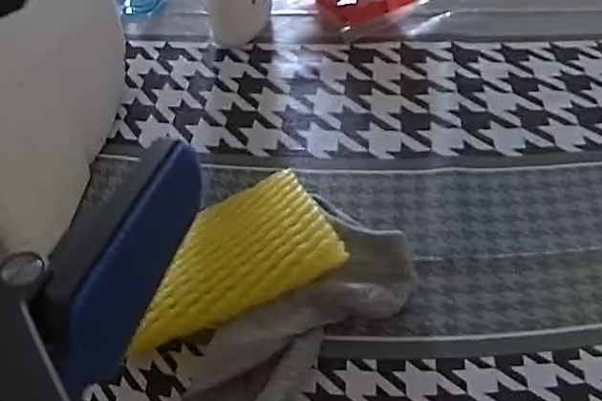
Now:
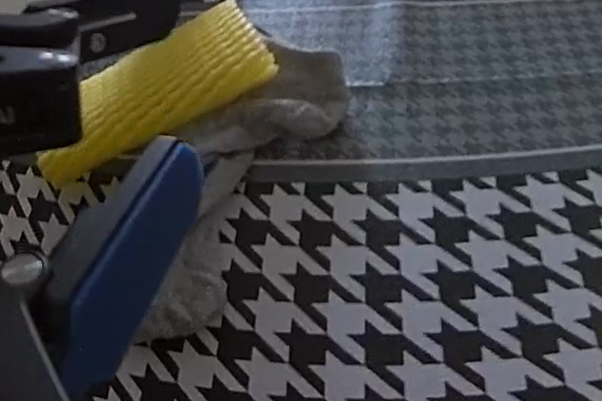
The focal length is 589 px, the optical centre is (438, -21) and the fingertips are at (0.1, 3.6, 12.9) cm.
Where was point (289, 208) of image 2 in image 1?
[364, 383]
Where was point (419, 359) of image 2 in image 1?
out of view
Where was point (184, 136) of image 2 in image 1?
[259, 317]
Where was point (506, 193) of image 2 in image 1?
[562, 366]
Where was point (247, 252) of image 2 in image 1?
out of view
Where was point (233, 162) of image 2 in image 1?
[307, 341]
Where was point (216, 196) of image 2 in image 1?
[295, 375]
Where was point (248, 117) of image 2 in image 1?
[320, 299]
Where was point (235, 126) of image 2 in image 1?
[307, 307]
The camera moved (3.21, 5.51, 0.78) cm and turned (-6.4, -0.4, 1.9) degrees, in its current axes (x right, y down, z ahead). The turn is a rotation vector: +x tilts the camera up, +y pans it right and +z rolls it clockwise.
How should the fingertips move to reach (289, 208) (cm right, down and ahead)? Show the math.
Same point in image 1: (364, 383)
Lens distortion: large, but it has little effect on this depth
Corrected for the turn = (364, 383) rotated by (6.4, 0.4, -1.9) degrees = (384, 295)
Disparity in x = 384 − 289 = 95 px
Pixels from centre = 384 − 438 = -54 px
Depth = (focal length × move right − pixels from centre × move ahead) / disparity = (589 × 3.21 − (-54) × 0.78) / 95 = (1890.69 − (-42.12)) / 95 = 1932.81 / 95 = 20.3 cm
Right of the camera ≈ -5.5 cm
Down from the camera ≈ 8.6 cm
From the fingertips = (right, down, depth) − fingertips = (-5.5, 8.6, 20.3) − (0.1, 3.6, 12.9) = (-5.6, 5.0, 7.4) cm
Between the fingers? no
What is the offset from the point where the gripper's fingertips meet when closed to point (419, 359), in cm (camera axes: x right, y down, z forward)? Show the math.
Same point in image 1: out of view, so can't triangulate
Depth ≈ 15.3 cm
Right of the camera ≈ -0.6 cm
Down from the camera ≈ 11.7 cm
From the fingertips = (right, down, depth) − fingertips = (-0.6, 11.7, 15.3) − (0.1, 3.6, 12.9) = (-0.7, 8.1, 2.4) cm
Between the fingers? no
